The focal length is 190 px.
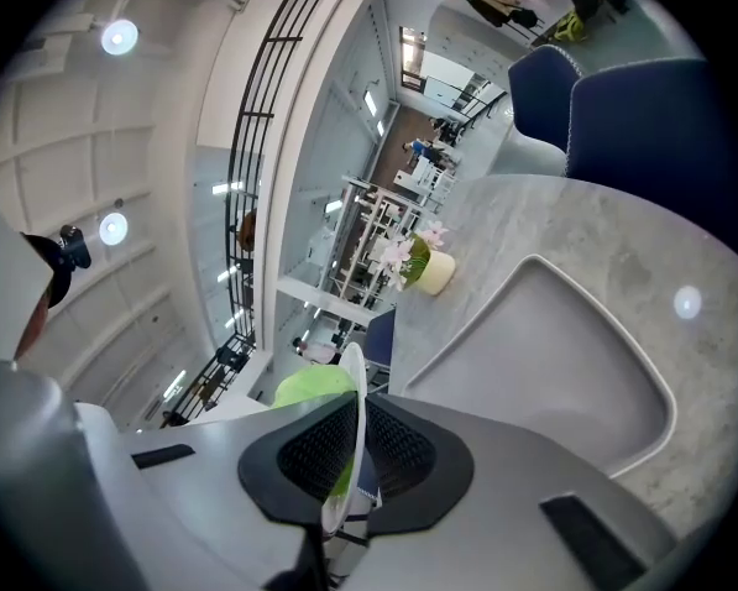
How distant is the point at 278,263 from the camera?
3.039 metres

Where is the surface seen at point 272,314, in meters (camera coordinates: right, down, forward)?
(-2.108, 0.410, 3.780)

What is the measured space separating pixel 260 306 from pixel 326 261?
1.899 meters

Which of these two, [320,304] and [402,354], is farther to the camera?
[320,304]

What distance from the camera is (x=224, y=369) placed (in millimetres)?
4083

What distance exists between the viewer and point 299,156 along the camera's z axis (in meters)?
2.101

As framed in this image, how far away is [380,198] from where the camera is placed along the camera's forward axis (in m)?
2.340

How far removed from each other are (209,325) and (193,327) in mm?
748

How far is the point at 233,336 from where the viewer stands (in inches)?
180.60

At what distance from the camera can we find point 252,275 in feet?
12.350

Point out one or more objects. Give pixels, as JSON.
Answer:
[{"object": "cabbage", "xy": [312, 386]}]

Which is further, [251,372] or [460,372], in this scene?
[251,372]

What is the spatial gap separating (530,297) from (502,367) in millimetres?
102

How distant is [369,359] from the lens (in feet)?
2.702

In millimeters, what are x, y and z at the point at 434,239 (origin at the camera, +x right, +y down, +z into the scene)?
(192, -165, 525)

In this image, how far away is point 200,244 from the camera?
12.801 feet

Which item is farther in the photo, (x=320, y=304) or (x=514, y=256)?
(x=320, y=304)

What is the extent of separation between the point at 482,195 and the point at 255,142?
3.405 m
